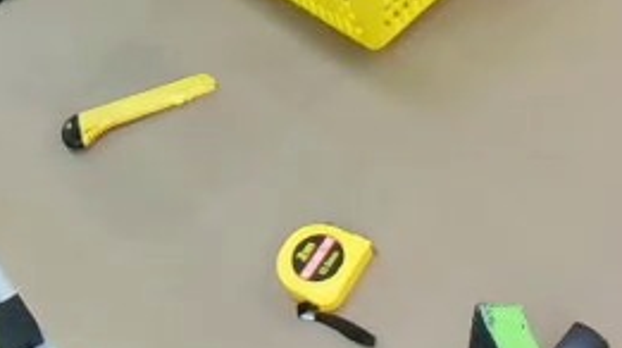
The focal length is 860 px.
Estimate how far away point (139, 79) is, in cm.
80.1
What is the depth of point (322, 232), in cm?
61.9
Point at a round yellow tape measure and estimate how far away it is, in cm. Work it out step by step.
Pixel: (325, 261)
Edges: (324, 224), (326, 324)
Apparent span = √((326 - 324)² + (324 - 224)²) = 100 px
Real span ≈ 7.4 cm
Depth = focal length × real span / apparent span = 860 × 7.4 / 100 = 63.6 cm
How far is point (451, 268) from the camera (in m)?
0.594
